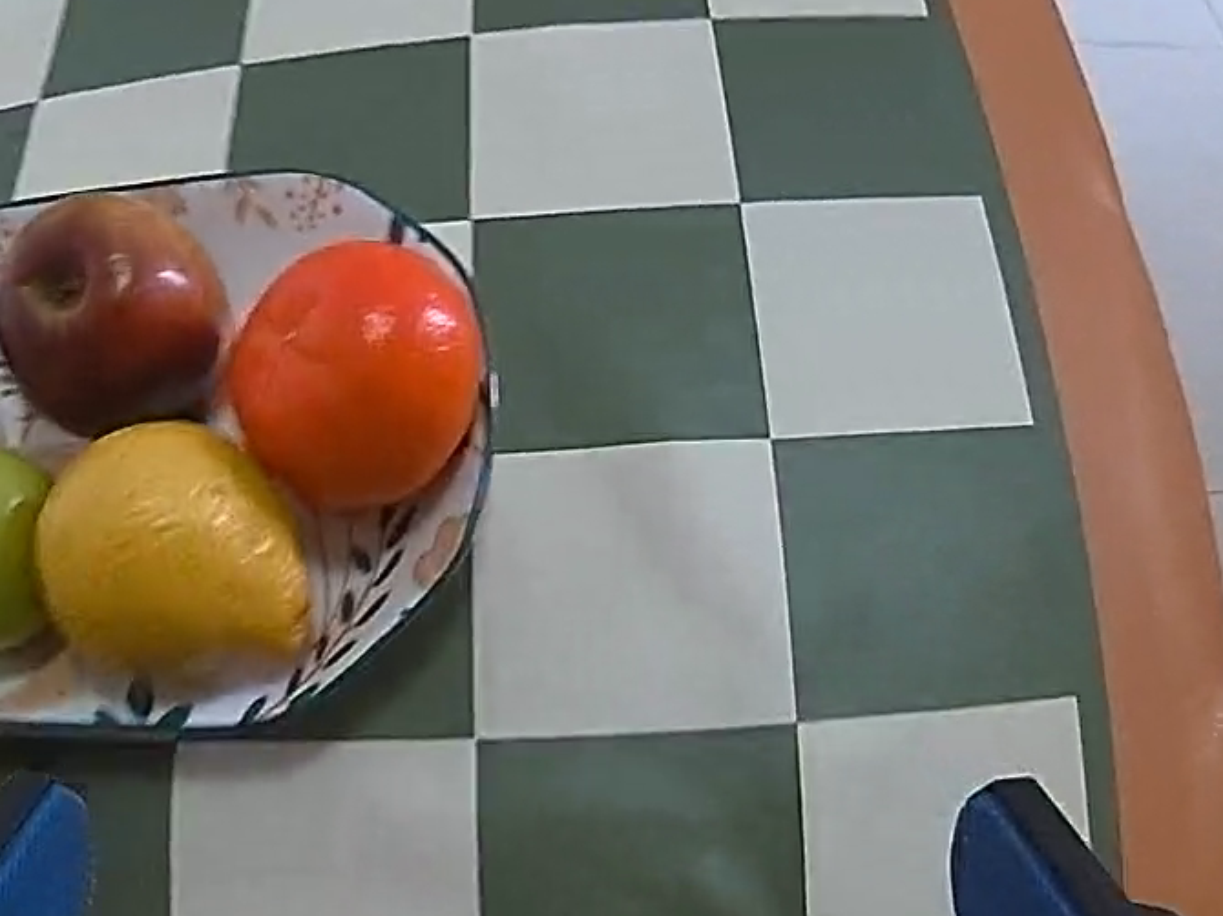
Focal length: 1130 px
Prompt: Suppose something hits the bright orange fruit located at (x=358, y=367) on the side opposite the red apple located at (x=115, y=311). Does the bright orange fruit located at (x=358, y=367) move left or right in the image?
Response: left

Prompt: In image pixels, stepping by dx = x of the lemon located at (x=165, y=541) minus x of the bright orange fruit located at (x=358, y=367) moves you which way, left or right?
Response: left

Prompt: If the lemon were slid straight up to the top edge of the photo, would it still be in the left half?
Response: yes

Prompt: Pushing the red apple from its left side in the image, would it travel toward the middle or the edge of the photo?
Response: the middle

